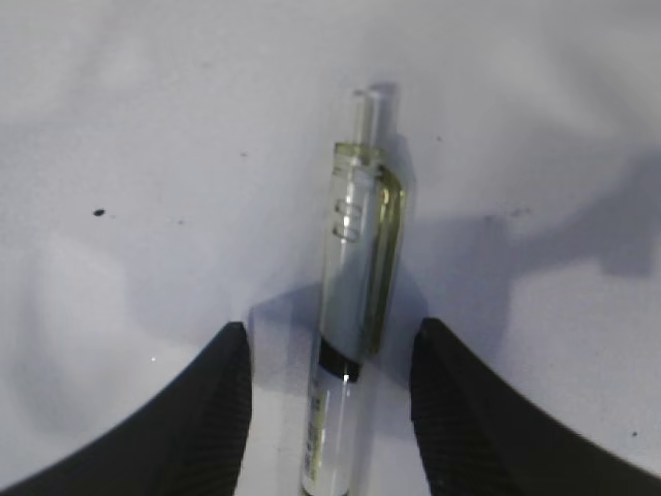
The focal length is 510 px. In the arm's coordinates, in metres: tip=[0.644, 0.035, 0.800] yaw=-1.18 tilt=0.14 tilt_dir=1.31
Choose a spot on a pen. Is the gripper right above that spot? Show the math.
Pen: at (351, 311)
Where the gripper would land: (327, 334)
Offset right in the picture ≈ 0.005 m
Offset up in the picture ≈ 0.010 m
Picture right, in the arm's axes = (cos(yaw), sin(yaw)) = (cos(-1.18), sin(-1.18)) = (0.381, -0.925)
Picture up, in the arm's axes = (-sin(yaw), cos(yaw)) = (0.925, 0.381)
Move = offset right × picture right + offset up × picture up = 0.005 × (0.381, -0.925) + 0.010 × (0.925, 0.381) = (0.011, -0.001) m
Target = tip + move = (0.644, 0.035) + (0.011, -0.001) = (0.655, 0.034) m
Distance to move = √(0.011² + (-0.001)²) = 0.011 m
Lined up (within 0.02 m)? 0.011 < 0.02, so yes
